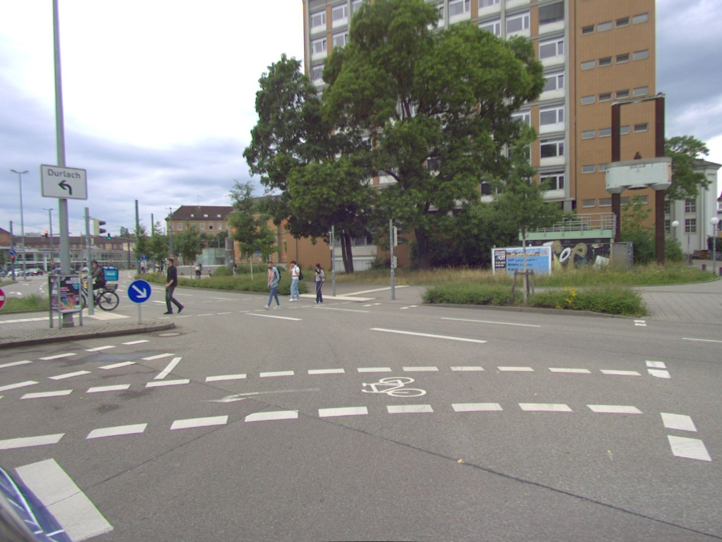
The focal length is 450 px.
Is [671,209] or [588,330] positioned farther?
[671,209]

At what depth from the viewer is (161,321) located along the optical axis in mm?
13467

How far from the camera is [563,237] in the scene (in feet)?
79.4

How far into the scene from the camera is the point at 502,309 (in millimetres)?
15319

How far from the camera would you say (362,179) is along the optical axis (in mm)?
29515

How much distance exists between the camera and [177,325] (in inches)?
498

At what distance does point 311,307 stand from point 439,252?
81.1 feet

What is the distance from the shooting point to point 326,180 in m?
28.0

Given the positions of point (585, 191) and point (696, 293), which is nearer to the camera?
point (696, 293)

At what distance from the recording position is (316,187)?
28.1 m

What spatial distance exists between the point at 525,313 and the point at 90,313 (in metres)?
14.4

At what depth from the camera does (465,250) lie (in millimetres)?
35155

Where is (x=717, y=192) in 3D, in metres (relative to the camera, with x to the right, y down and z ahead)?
(61.44, -13.17, 75.47)

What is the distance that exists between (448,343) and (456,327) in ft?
9.00

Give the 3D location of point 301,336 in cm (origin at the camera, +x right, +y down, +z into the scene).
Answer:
(-137, 146, 1047)

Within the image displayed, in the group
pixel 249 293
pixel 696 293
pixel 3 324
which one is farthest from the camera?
pixel 249 293

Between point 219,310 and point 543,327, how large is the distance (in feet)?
39.3

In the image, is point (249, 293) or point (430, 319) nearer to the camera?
point (430, 319)

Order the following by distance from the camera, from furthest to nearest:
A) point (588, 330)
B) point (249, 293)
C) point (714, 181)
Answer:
point (714, 181), point (249, 293), point (588, 330)

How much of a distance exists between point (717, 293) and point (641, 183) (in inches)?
476

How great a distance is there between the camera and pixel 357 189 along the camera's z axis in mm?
28709

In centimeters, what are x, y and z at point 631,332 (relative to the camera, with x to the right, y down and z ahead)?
(647, 142, 1054)

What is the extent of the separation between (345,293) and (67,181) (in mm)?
15987
